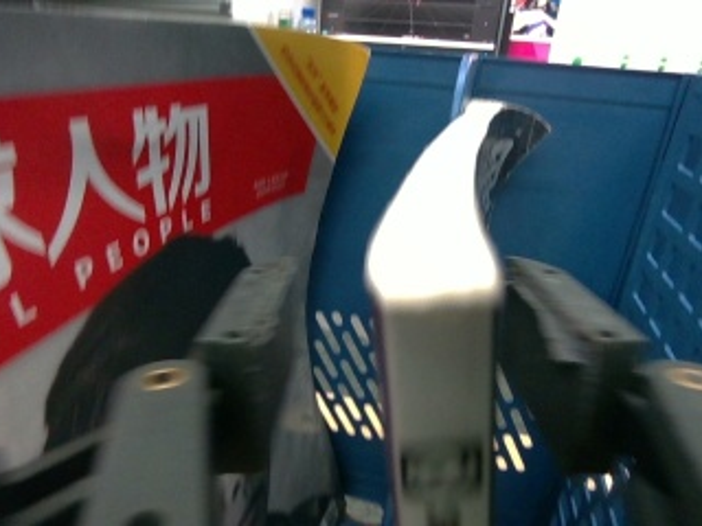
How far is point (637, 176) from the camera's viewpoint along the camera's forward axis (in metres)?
0.198

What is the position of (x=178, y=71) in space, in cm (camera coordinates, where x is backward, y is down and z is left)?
(-12.8, -5.2, 4.6)

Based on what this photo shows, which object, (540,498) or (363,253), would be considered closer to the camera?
(363,253)

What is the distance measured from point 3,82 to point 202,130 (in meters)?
0.057

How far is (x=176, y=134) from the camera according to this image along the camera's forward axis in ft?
0.435

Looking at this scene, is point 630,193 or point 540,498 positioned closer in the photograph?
point 630,193

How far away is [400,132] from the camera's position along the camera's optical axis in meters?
0.214

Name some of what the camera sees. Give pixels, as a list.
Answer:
- white-spined magazine (437,318)

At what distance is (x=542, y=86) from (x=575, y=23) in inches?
59.67

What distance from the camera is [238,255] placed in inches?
6.94

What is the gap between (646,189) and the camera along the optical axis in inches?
7.80

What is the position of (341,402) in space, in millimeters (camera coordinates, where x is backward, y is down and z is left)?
(-288, 84, 6)

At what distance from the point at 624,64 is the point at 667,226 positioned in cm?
155.6

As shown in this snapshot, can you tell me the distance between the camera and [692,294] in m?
0.151

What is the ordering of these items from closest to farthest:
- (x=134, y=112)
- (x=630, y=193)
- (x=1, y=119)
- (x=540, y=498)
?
(x=1, y=119), (x=134, y=112), (x=630, y=193), (x=540, y=498)

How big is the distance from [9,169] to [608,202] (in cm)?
21.0

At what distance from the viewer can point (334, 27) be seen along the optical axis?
1645mm

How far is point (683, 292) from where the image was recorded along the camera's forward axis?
0.514ft
